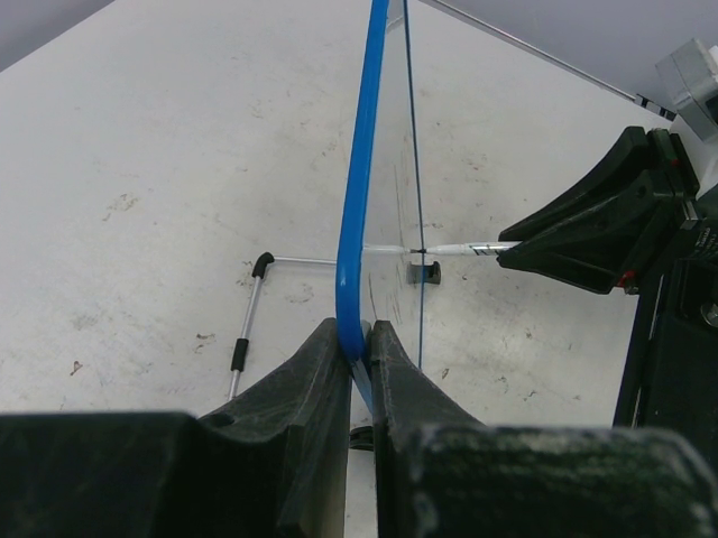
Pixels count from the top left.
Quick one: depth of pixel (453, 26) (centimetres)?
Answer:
69 cm
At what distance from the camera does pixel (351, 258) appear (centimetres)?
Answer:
11 cm
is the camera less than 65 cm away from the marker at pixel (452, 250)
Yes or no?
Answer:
Yes
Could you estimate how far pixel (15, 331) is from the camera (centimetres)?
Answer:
39 cm
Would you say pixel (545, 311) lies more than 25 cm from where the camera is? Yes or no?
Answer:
Yes
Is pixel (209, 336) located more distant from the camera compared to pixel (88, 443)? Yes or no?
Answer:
Yes
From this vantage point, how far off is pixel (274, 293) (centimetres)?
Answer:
44 cm
